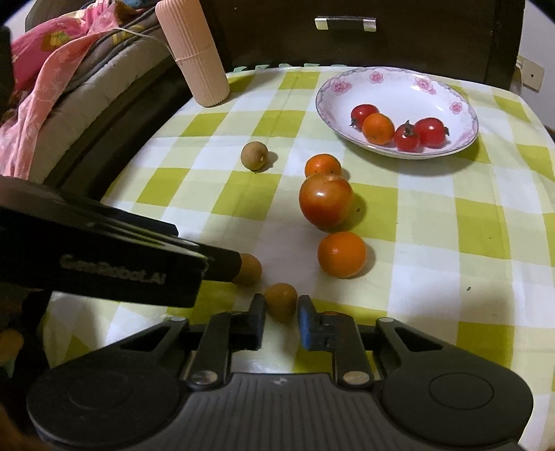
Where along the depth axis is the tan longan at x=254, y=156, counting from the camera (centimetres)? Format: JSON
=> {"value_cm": 24.2}
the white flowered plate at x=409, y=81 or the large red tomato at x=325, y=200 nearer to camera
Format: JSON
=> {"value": "large red tomato"}
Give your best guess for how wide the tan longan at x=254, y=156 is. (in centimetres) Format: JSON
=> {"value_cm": 2.9}
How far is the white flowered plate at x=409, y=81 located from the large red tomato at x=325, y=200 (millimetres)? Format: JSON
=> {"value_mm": 239}
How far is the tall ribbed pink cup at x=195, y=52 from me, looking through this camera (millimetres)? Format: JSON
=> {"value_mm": 260}
